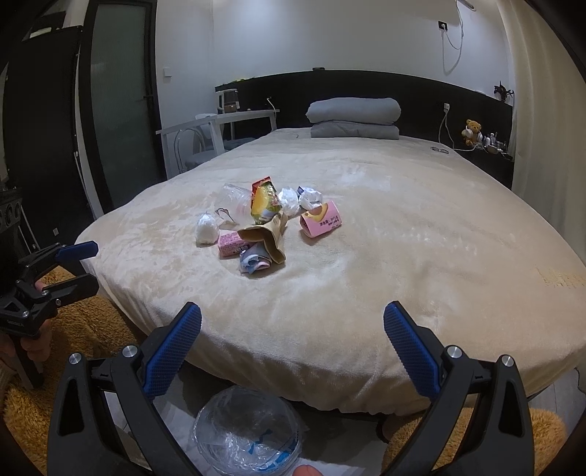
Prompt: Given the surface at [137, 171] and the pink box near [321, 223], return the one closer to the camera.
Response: The pink box near [321, 223].

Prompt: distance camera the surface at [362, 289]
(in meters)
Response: 0.269 m.

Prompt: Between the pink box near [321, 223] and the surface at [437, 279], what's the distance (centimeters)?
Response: 19.5 cm.

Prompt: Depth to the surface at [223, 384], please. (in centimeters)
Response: 58.3 cm.

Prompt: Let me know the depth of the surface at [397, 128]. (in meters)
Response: 1.320 m.

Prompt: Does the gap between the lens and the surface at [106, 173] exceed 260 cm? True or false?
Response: False.

